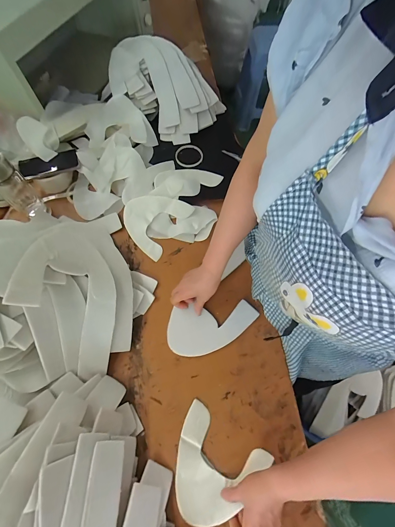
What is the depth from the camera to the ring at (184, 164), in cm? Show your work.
Edge pixels: (174, 156), (203, 156)
Real size parallel to the image plane ≈ 9.0 cm
Size in pixels = 203 - 174 = 29 px
Focal length ≈ 250 px
Depth = focal length · real size / size in pixels = 250 · 9.0 / 29 = 77.6 cm
